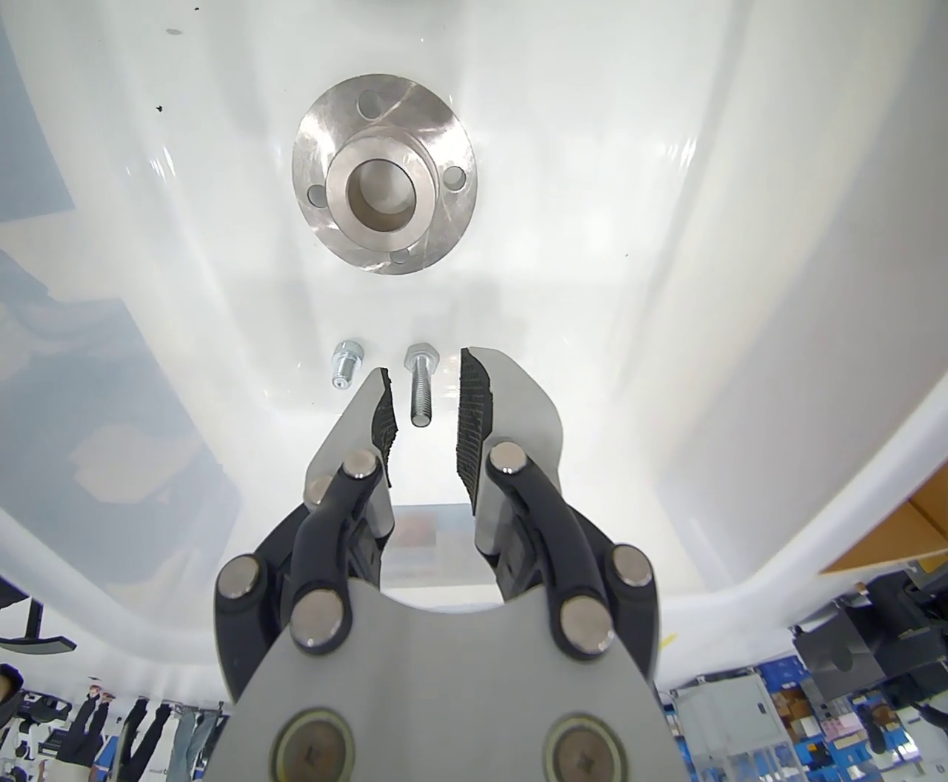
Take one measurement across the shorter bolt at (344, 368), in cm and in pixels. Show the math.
Physical size: about 2.2 cm
Edge pixels: (339, 390), (352, 340)
Size in the image = sqrt((352 - 339)^2 + (390 - 340)^2) = 52 px
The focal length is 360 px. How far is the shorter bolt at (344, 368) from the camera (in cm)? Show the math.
Distance from the camera = focal length * physical size / size in the image = 360 * 2.2 / 52 = 15.2 cm
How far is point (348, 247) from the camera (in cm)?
11.5
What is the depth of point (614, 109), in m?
0.10
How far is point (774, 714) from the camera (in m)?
3.42
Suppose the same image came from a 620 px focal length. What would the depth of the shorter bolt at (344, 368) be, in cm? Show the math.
Distance from the camera = focal length * physical size / size in the image = 620 * 2.2 / 52 = 26.2 cm
